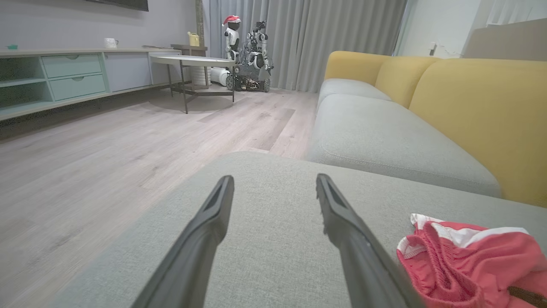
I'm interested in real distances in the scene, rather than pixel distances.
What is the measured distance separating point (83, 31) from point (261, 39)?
212.9cm

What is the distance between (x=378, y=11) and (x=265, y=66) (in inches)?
71.58

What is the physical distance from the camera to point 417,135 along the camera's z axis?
75.6 centimetres

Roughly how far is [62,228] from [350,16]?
3.867 metres

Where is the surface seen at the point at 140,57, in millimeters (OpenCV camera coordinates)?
(-1279, -1014, 1957)

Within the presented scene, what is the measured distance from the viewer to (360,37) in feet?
10.285

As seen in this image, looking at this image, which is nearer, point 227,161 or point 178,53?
point 227,161

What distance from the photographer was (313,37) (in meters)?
3.274

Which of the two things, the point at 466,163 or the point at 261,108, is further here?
the point at 261,108

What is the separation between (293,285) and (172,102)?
248.8cm

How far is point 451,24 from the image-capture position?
63.09 inches

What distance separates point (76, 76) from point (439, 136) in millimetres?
2258

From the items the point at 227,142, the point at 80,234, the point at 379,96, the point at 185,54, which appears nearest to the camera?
the point at 80,234

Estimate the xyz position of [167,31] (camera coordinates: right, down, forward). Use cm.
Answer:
(-134.3, -166.5, 258.6)

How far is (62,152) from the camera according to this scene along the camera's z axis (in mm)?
1133

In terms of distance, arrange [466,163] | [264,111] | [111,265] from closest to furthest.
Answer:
[111,265]
[466,163]
[264,111]

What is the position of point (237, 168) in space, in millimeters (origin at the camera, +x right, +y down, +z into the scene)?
(-77, 11, 450)

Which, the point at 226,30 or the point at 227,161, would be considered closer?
the point at 227,161

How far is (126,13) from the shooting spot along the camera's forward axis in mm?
2020

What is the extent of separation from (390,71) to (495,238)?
2156 millimetres

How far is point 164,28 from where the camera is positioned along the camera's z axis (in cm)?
254.0

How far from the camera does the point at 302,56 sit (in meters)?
3.431

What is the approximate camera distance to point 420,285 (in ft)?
0.694
